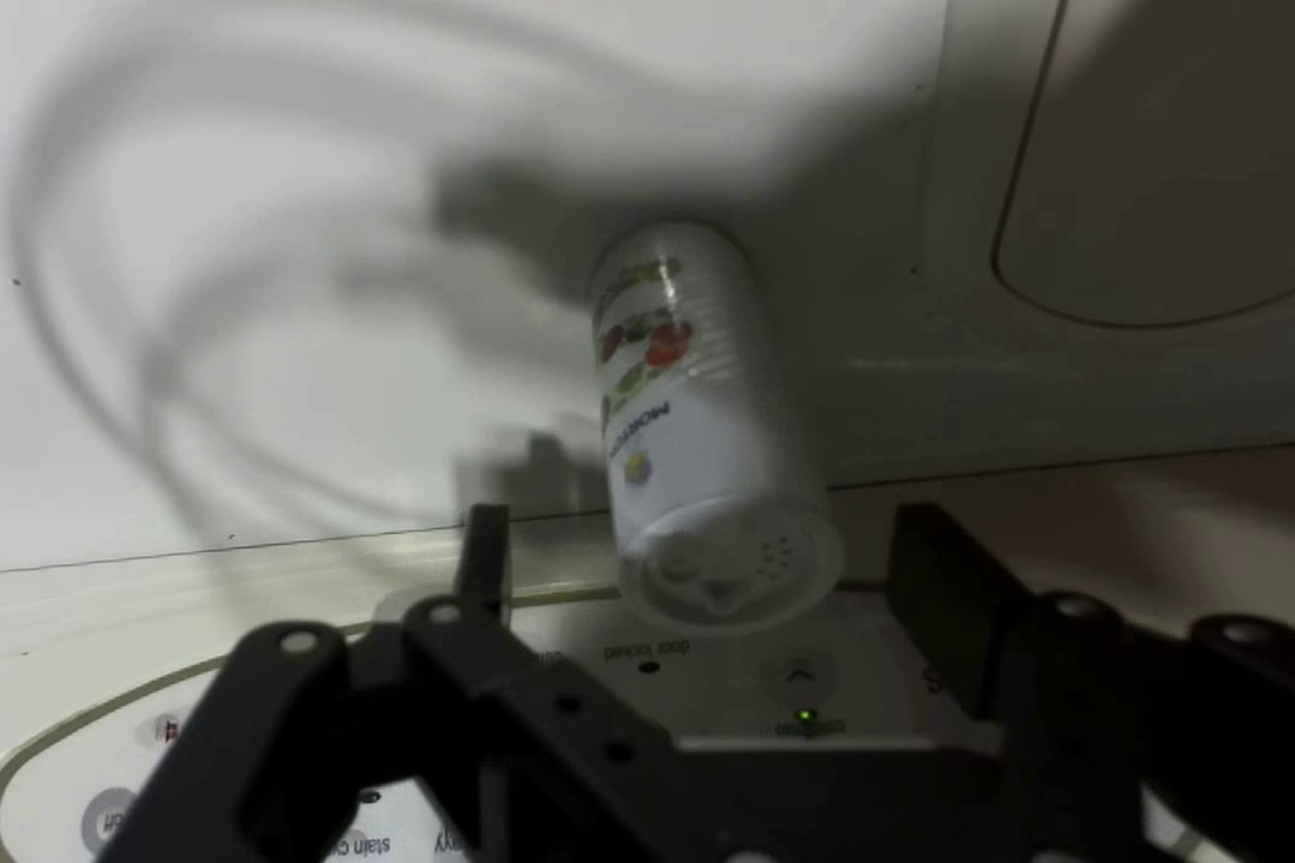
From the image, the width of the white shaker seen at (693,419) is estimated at 37 millimetres.
